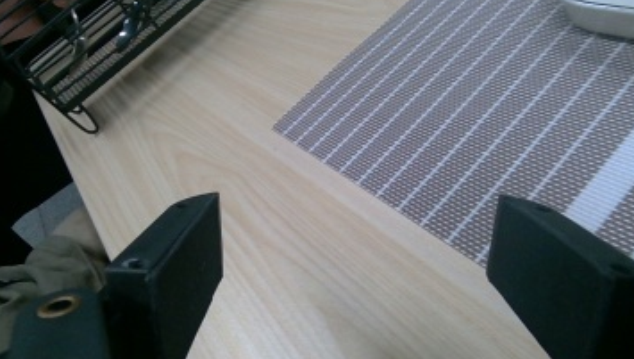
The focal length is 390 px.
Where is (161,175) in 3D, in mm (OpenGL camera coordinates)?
(-100, 2, -249)

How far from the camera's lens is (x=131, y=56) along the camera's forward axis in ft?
1.014

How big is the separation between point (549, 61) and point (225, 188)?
0.566 feet

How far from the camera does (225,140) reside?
0.800 ft

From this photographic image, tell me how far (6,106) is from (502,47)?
0.464m

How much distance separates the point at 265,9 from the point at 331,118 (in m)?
0.173

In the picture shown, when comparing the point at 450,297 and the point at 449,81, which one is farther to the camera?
the point at 449,81

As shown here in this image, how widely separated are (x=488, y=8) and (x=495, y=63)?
48 millimetres

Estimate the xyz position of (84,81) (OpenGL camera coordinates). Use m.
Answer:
(-0.203, 0.086, -0.339)

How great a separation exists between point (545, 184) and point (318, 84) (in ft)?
0.460

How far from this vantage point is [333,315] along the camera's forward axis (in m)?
0.147

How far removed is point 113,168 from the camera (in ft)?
0.916

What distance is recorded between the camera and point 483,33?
0.208 meters

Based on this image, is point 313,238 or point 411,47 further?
point 411,47

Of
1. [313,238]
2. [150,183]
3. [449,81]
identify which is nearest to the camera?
[313,238]

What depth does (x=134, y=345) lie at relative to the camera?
0.217ft

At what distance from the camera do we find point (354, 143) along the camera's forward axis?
19.7 cm

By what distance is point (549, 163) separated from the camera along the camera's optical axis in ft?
0.488

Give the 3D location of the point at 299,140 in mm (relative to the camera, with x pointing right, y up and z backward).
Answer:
(-10, 22, -216)

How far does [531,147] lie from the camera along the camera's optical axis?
0.511 feet

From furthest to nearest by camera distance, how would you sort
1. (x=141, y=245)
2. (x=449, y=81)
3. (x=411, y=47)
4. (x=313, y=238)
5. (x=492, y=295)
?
1. (x=411, y=47)
2. (x=449, y=81)
3. (x=313, y=238)
4. (x=492, y=295)
5. (x=141, y=245)

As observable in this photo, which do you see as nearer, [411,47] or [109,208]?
[411,47]

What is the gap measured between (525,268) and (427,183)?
8.3 centimetres
